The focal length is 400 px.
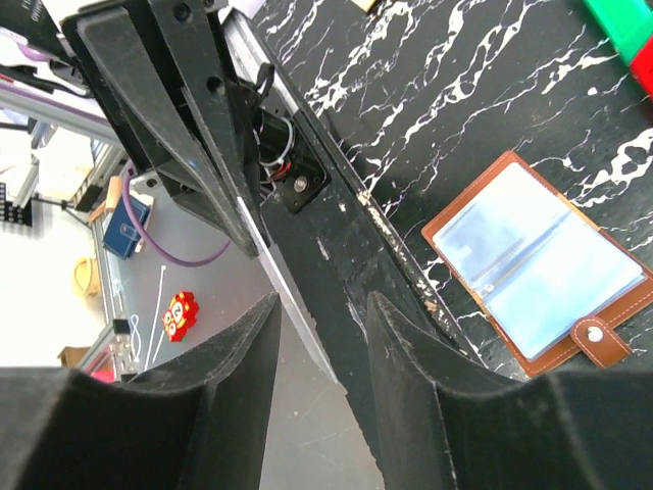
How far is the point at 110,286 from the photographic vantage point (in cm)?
81.2

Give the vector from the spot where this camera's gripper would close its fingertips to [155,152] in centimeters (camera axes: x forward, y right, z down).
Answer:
(6.4, -9.0, -7.1)

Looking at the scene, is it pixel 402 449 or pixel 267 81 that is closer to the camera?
pixel 402 449

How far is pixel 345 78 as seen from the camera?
0.48 meters

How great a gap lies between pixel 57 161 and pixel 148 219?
354 millimetres

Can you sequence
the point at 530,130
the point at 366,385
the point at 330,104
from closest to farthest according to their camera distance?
the point at 530,130
the point at 366,385
the point at 330,104

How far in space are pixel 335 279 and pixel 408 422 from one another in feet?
1.20

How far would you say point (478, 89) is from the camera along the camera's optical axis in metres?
0.37

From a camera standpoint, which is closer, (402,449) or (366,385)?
(402,449)

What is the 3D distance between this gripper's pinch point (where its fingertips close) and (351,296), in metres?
0.28

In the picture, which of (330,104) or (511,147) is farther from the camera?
(330,104)

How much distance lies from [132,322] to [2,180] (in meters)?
0.80

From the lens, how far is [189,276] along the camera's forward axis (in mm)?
630

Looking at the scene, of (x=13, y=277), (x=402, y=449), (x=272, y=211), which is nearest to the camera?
(x=402, y=449)

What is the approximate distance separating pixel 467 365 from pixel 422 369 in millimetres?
10

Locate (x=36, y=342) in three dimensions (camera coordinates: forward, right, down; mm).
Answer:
(2121, -1559, 500)

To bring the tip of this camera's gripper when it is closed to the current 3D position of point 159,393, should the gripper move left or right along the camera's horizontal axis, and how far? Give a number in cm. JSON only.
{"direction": "left", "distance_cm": 1.6}

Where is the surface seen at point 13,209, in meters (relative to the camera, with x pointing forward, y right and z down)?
(2.435, -1.929, -0.242)

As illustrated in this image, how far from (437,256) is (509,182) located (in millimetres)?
89

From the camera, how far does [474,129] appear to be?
36.7cm

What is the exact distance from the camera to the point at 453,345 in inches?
13.82

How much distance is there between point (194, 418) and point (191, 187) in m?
0.17

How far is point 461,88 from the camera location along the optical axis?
0.38 m

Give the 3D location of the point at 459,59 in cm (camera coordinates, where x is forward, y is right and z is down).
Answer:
(38.8, 13.0, -18.5)

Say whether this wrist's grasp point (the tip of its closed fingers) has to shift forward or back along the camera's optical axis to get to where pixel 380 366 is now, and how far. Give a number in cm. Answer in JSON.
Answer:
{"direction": "back", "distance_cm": 3.5}

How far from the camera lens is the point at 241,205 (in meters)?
0.19

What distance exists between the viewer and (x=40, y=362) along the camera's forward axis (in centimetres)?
207.9
